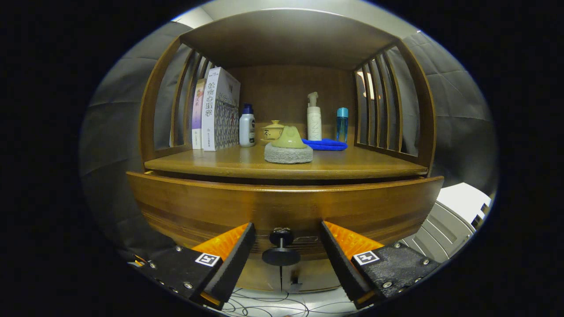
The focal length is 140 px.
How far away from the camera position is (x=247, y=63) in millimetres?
395

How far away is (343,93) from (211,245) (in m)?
0.59

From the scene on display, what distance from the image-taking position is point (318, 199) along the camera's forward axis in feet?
0.47

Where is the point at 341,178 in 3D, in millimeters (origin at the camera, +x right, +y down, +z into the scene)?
(69, 20, 170)

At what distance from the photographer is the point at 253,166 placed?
0.613 feet

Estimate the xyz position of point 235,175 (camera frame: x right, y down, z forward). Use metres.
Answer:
(-0.063, 0.015, 0.172)

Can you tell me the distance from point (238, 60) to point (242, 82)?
0.11 meters

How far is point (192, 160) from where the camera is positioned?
0.21m

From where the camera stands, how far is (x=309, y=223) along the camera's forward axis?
0.15m

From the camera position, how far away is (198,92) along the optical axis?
29.8 cm

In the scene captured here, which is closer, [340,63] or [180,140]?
[180,140]

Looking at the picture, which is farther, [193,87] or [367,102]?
[367,102]

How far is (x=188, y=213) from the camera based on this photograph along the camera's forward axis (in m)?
0.15

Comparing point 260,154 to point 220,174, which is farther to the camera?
point 260,154

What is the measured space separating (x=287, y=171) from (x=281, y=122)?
35.7cm

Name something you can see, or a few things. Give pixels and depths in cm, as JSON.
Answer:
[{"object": "countertop", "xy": [352, 164], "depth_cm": 20.0}]

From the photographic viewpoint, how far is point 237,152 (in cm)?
29.6

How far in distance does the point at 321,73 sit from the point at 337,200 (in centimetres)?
53.1
